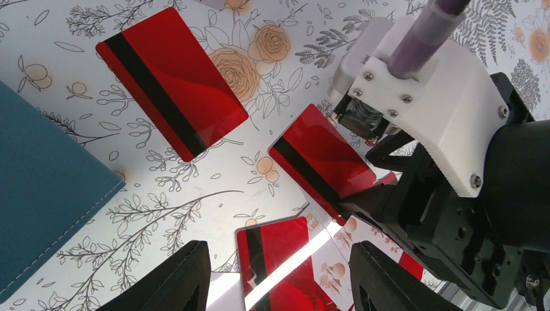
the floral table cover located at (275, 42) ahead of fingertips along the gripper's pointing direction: 14.7 cm.
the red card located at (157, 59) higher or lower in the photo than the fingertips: Higher.
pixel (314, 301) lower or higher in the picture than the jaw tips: Lower.
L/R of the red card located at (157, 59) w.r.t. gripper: Left.
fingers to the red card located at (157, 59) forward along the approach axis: 10.9 cm.
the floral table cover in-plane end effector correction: Left: 0.4 cm and up: 6.0 cm.
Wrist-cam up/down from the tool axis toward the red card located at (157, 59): Up.
